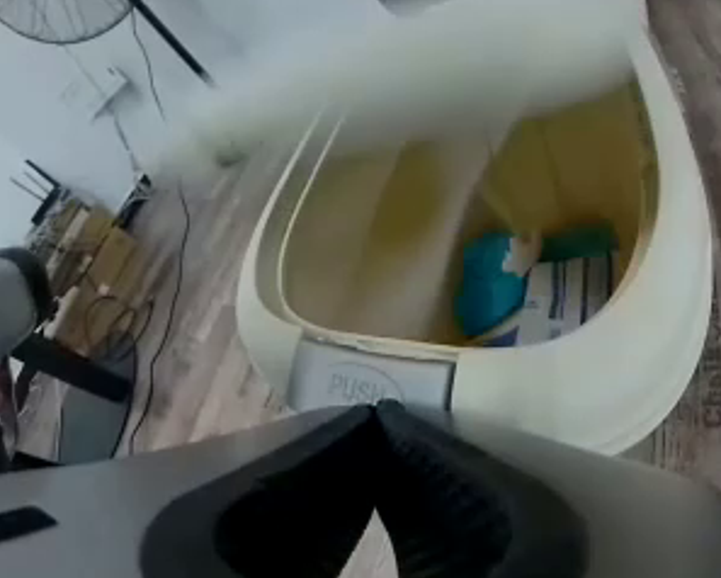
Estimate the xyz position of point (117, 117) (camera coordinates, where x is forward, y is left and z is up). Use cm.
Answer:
(165.4, 132.7, 87.3)

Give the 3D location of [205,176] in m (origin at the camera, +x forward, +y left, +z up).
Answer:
(1.500, 0.686, 0.477)

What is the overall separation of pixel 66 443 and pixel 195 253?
0.835 metres

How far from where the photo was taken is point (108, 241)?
4.943 feet

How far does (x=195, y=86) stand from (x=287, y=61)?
2.114 feet

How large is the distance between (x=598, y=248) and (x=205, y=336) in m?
0.900

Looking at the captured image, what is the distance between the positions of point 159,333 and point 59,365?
30.5cm

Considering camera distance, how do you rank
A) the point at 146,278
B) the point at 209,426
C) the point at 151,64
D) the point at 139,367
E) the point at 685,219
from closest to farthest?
the point at 685,219
the point at 209,426
the point at 139,367
the point at 146,278
the point at 151,64

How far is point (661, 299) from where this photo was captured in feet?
0.339

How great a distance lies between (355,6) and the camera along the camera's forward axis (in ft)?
3.451

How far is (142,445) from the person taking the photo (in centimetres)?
88.1

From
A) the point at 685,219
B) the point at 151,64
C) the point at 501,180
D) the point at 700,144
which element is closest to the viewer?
the point at 685,219

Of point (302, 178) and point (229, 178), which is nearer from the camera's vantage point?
point (302, 178)

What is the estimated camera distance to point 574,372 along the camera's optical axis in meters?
0.108

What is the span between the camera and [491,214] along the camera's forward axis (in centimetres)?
40.4

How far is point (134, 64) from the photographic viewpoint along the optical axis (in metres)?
1.576

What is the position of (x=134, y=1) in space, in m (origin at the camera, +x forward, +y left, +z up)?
(0.912, 0.791, 0.940)

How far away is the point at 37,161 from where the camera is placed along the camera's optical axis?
4.679 feet

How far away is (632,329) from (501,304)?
30.6 cm

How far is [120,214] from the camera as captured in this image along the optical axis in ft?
5.712

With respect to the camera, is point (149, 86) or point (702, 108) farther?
point (149, 86)

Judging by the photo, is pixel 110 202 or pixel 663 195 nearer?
pixel 663 195

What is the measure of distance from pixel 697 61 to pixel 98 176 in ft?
7.843
